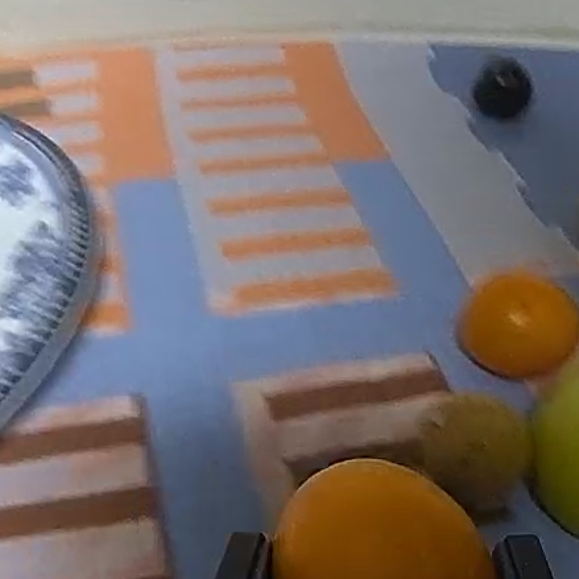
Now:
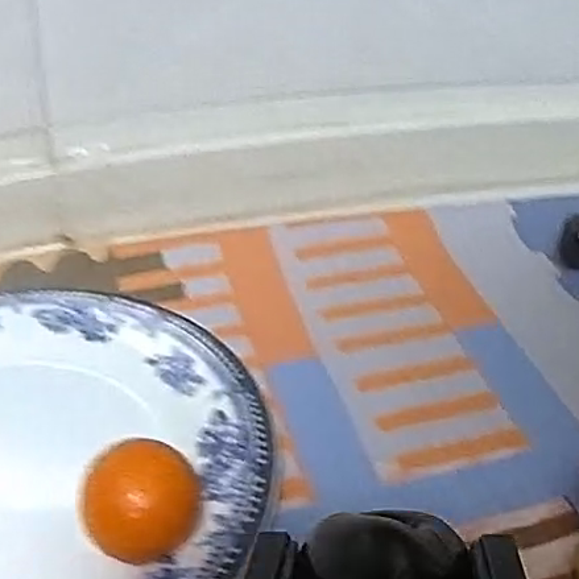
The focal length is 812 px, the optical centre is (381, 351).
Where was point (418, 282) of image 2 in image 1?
[307, 113]
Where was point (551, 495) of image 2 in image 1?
[411, 347]
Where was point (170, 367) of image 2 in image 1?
[5, 177]
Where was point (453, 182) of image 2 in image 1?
[371, 21]
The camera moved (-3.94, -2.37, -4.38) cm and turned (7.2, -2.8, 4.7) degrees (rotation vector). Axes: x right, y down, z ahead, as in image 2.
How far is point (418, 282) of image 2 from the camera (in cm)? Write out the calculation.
Same point in image 1: (307, 113)
Lens distortion: too large to triangulate
Depth ≈ 39.3 cm
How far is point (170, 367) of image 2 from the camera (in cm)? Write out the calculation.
Same point in image 1: (5, 177)
Lens distortion: too large to triangulate
Depth ≈ 32.0 cm
